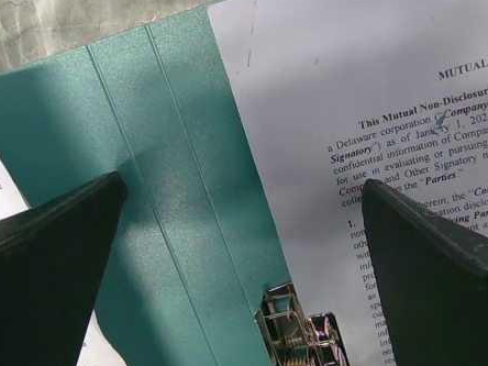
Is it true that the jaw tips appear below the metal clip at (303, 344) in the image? no
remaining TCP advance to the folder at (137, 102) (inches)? approx. 0.7 inches
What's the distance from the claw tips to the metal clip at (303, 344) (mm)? approx. 68 millimetres
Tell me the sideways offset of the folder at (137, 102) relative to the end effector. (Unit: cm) left: 3.4 centimetres
